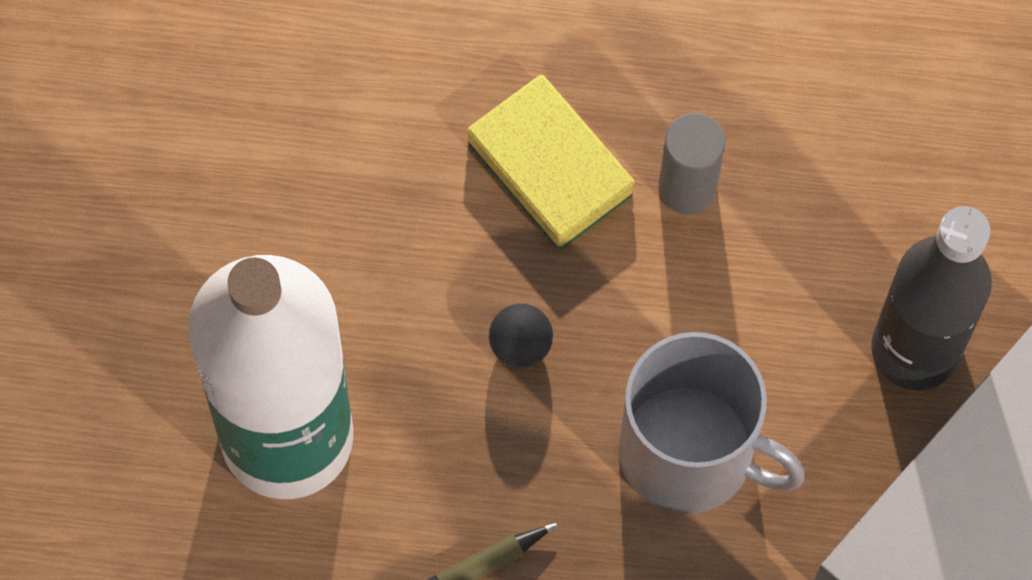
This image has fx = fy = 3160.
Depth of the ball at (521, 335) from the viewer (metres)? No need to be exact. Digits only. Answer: 2.1
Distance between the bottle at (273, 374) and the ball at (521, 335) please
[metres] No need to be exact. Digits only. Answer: 0.3
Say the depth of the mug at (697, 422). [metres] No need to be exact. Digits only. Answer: 2.1
